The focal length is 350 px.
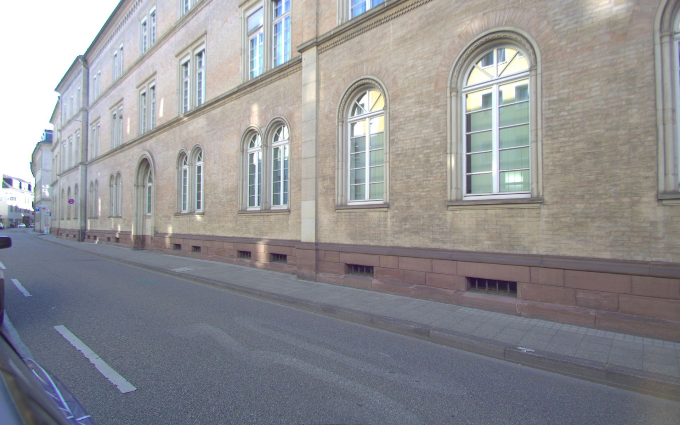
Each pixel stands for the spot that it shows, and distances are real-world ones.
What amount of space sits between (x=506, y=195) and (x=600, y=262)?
1641 mm

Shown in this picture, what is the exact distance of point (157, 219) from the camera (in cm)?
1719

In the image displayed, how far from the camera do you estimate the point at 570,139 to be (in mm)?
5184

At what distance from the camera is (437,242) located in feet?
21.6

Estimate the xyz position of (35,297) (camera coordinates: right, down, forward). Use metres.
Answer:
(-5.92, 1.66, 7.01)

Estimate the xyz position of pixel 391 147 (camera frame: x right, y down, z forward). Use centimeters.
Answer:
(118, -129, 737)

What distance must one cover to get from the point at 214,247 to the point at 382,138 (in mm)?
7784

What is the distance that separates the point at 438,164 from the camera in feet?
21.7

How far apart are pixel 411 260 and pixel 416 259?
0.33ft

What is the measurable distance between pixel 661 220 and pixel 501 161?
89.3 inches

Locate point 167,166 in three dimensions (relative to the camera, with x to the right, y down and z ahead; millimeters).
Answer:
(-7834, -2016, 16521)

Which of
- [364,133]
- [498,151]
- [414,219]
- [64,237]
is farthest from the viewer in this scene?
[64,237]

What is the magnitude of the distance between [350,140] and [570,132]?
4536 millimetres

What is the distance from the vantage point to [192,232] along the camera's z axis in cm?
1442

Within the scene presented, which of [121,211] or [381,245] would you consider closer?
[381,245]

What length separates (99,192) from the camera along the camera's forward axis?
2498 cm

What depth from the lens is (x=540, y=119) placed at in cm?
541

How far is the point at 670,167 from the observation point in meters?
4.44

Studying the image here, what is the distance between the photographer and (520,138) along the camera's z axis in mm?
6289

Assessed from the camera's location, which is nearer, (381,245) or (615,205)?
(615,205)

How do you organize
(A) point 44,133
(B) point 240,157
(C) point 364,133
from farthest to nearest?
1. (A) point 44,133
2. (B) point 240,157
3. (C) point 364,133

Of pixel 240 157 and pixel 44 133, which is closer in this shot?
pixel 240 157

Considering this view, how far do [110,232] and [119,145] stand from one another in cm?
546
